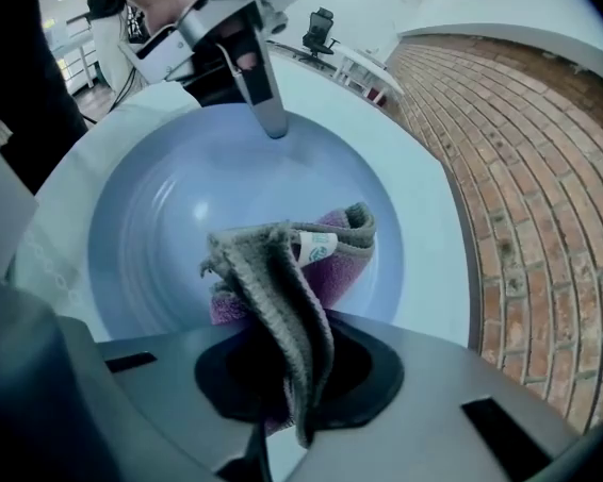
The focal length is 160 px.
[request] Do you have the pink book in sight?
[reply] no
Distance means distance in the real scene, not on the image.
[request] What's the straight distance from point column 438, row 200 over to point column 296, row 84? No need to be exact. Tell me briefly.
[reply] Approximately 387 millimetres.
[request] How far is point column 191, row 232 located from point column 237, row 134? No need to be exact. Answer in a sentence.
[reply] I'd say 105 millimetres.
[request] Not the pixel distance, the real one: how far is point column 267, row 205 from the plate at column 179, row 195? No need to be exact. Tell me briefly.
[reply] Best guess: 77 millimetres.
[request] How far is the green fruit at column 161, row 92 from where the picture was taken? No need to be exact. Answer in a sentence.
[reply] I don't see a green fruit.
